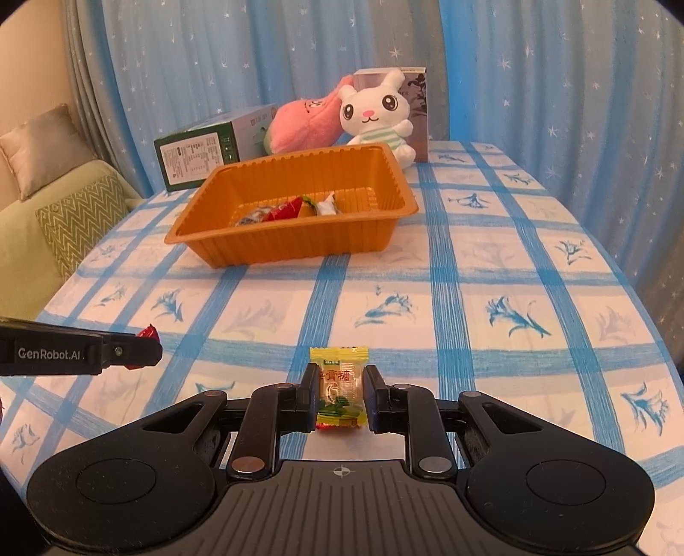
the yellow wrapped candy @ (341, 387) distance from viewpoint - 13.4 centimeters
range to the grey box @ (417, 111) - 50.4 centimeters
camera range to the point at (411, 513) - 4.4 centimeters
